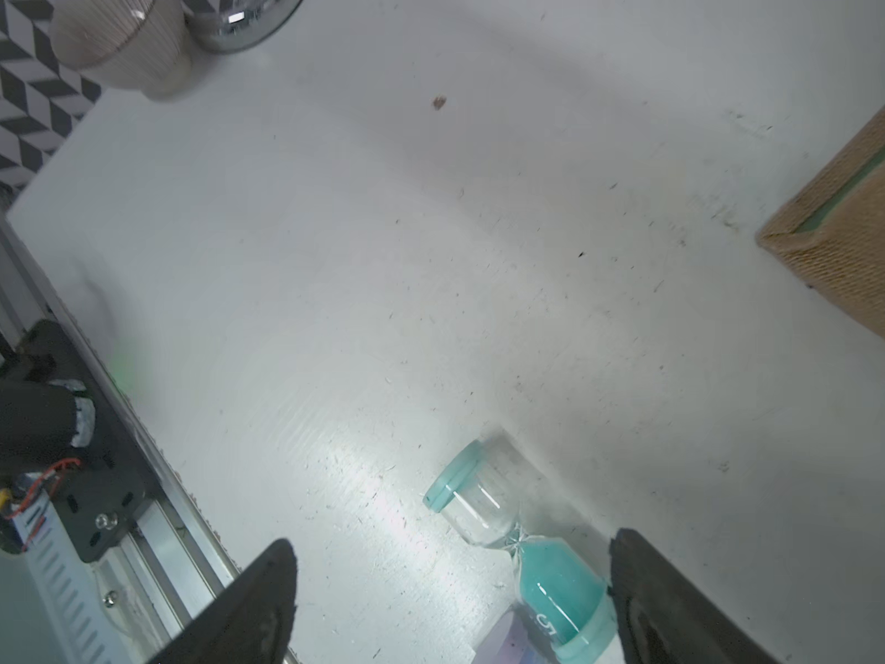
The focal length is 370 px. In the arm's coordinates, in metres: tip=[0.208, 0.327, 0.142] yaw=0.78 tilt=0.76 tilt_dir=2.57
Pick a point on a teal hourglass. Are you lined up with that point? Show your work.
Teal hourglass: at (548, 581)
Spot straight below the gripper: (466, 498)
Offset right in the image ~ 0.039 m
Offset up in the image ~ -0.033 m
Image right, in the arm's axes = (cos(yaw), sin(yaw)) = (cos(0.78), sin(0.78)) = (0.711, 0.703)
Image up, in the arm's axes = (-sin(yaw), cos(yaw)) = (-0.703, 0.711)
Move = offset right * image right + offset up * image up = 0.039 * (0.711, 0.703) + (-0.033) * (-0.703, 0.711) = (0.051, 0.004) m
New position = tip + move = (0.208, 0.327) + (0.051, 0.004) = (0.259, 0.331) m
Length of the move = sqrt(0.051**2 + 0.004**2) = 0.051 m
Lined up (within 0.02 m)? 0.051 >= 0.02, so no
